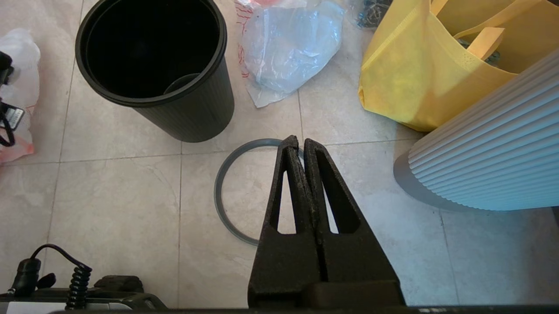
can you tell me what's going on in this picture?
a black gripper is pointing down over a tiled floor with a dark open bin, a grey ring, a pale ribbed container, a yellow bag and some plastic bags around it.
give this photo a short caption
gripper above a grey ring and containers
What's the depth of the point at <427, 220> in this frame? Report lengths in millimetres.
About 646 millimetres
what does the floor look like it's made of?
light-coloured tiles
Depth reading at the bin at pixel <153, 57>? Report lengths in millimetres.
About 619 millimetres
